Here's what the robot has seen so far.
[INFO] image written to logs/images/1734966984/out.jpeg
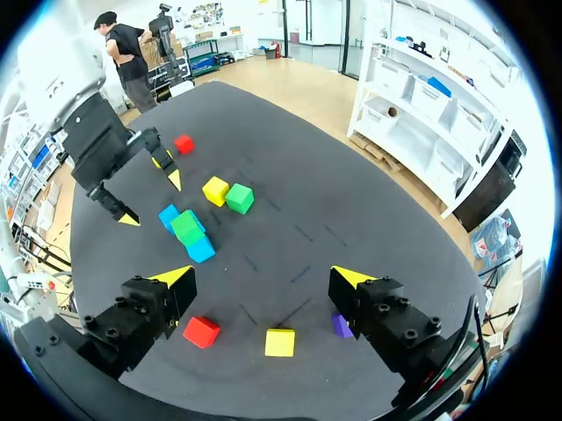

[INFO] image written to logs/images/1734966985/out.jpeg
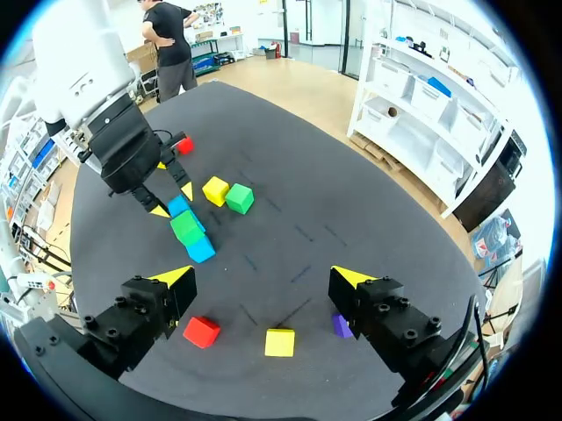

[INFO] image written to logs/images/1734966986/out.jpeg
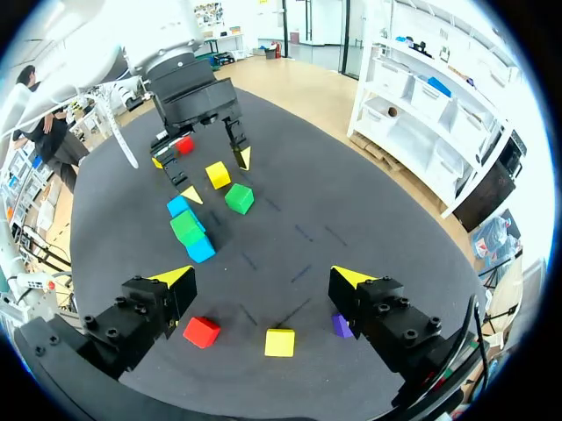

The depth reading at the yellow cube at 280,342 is 0.157 meters.
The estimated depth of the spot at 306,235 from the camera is 0.259 meters.
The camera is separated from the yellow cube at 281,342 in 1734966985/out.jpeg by 0.157 meters.
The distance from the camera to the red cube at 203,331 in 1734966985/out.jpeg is 0.164 meters.
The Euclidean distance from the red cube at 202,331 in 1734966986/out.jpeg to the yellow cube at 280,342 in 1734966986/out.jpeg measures 0.088 meters.
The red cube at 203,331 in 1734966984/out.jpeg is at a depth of 0.164 meters.
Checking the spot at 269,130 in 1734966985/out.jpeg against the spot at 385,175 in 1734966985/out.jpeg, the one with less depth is the spot at 385,175 in 1734966985/out.jpeg.
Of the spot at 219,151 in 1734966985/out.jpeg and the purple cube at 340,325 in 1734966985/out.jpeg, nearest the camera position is the purple cube at 340,325 in 1734966985/out.jpeg.
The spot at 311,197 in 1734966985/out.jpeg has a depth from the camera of 0.292 meters.
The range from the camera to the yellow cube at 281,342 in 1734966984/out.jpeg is 0.157 meters.
